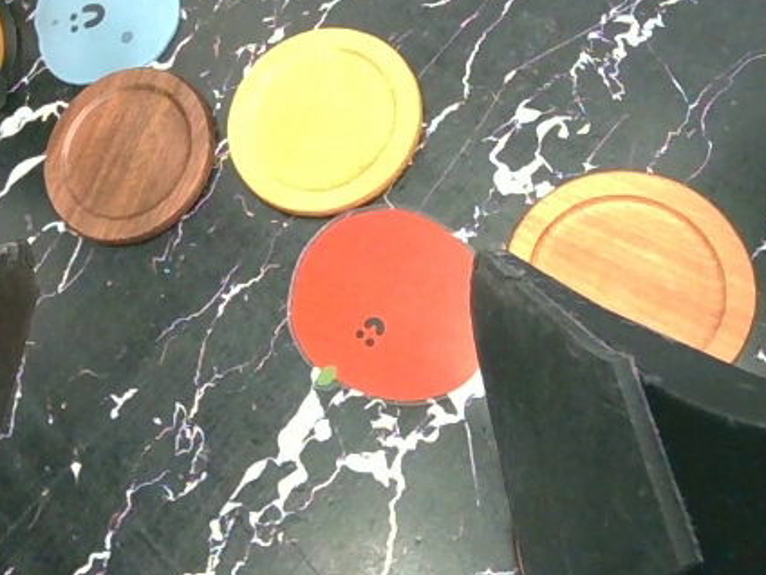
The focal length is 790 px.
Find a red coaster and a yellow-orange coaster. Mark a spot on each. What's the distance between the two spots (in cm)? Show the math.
Red coaster: pixel (383, 306), depth ~ 32.4 cm
Yellow-orange coaster: pixel (326, 122), depth ~ 35.3 cm
Gap in the image plane ~ 8.1 cm
Depth gap = 35.3 - 32.4 = 2.9 cm
Distance = sqrt(gap in the image plane**2 + depth gap**2) = sqrt(8.1**2 + 2.9**2) = 8.6 cm
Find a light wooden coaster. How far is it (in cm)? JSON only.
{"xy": [633, 255], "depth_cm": 29.7}
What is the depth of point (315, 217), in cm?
34.7
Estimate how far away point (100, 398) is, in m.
0.350
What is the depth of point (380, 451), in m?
0.308
